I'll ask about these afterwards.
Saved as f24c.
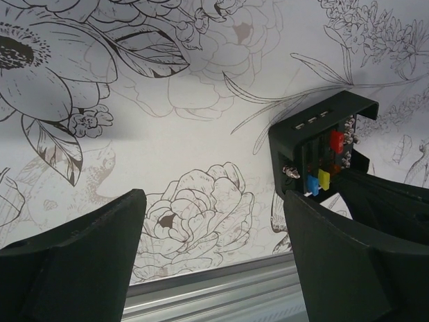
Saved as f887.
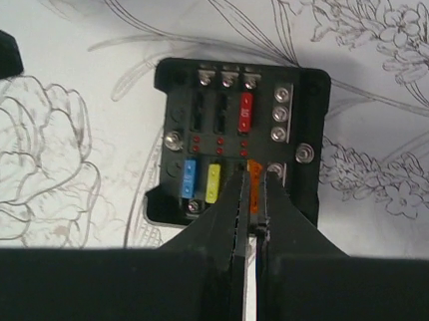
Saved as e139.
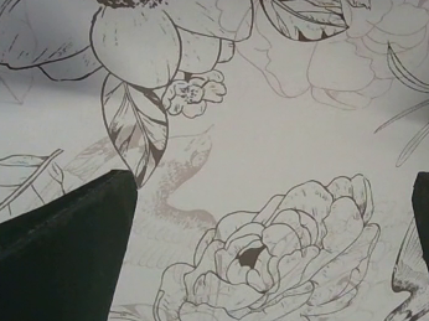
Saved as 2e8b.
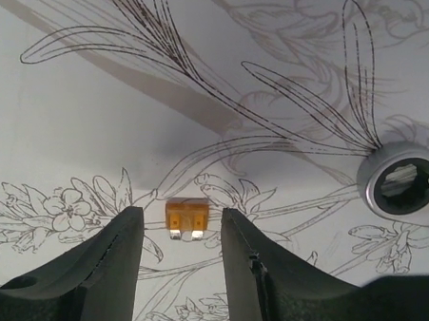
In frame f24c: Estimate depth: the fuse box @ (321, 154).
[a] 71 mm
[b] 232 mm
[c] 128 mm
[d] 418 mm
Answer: [b]
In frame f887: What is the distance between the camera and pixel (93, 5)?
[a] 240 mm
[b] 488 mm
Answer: [a]
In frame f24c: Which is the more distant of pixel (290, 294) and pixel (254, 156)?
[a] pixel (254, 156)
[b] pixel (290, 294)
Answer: [b]
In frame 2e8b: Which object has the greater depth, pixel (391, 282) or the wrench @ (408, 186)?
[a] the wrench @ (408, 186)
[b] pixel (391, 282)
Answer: [a]
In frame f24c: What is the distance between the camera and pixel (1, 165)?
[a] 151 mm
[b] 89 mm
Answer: [a]
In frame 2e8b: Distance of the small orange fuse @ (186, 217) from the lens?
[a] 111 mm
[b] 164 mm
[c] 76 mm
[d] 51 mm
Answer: [b]
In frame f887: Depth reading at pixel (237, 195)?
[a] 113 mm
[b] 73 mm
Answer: [a]
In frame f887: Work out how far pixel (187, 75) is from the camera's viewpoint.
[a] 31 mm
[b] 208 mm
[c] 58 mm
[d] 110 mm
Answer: [b]
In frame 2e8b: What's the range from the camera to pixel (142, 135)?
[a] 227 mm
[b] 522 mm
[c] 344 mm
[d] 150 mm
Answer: [d]
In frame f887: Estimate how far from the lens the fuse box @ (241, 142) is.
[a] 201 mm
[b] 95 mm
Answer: [a]
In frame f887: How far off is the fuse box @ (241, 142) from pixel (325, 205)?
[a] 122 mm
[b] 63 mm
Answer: [b]
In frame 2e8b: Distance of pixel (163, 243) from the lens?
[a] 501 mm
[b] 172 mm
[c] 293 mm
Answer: [b]
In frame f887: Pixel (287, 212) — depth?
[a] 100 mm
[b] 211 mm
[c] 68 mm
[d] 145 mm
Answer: [a]
